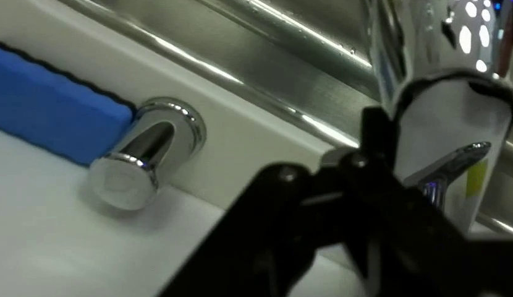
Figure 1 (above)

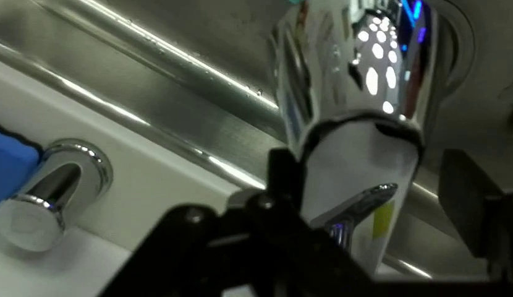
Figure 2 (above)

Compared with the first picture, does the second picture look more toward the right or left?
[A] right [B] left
[A] right

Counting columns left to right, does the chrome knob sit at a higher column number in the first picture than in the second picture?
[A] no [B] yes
[B] yes

